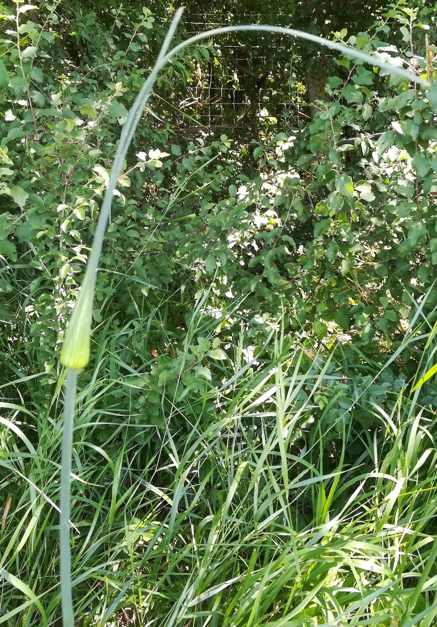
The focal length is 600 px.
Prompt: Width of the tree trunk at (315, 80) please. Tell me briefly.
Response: I'd say 0.5 feet.

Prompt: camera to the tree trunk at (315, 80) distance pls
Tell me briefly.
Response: It's about 14.8 feet away.

